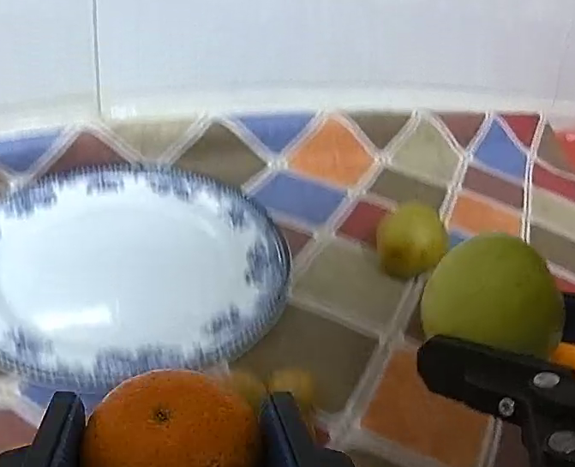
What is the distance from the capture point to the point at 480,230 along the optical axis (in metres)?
0.431

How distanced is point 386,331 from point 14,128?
320 mm

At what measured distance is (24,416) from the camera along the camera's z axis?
8.64 inches

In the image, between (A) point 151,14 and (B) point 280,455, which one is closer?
(B) point 280,455

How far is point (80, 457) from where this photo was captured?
0.324ft

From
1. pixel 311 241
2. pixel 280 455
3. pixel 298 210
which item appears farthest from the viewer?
pixel 298 210

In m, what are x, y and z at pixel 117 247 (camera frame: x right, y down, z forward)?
(-0.112, 0.009, 0.337)

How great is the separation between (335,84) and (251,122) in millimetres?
106

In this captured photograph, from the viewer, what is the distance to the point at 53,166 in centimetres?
38.5

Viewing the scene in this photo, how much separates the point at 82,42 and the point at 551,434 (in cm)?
40.2

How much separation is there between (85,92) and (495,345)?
0.371 metres

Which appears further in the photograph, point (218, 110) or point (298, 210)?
point (218, 110)

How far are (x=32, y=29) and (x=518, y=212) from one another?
1.481 feet

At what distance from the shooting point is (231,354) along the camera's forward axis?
0.276 meters

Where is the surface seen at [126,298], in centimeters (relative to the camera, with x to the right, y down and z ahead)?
(-9.4, 3.8, 29.8)

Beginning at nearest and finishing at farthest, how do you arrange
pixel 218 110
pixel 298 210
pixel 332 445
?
1. pixel 332 445
2. pixel 298 210
3. pixel 218 110

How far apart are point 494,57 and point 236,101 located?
0.326 metres

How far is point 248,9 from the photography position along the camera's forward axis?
16.63 inches

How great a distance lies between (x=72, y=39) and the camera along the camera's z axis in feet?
1.223

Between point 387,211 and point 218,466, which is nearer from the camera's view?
point 218,466

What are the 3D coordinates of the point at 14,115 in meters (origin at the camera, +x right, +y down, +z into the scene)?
(-0.219, -0.101, 0.382)

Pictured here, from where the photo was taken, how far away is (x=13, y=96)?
37.5 cm

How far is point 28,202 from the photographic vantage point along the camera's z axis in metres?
0.354
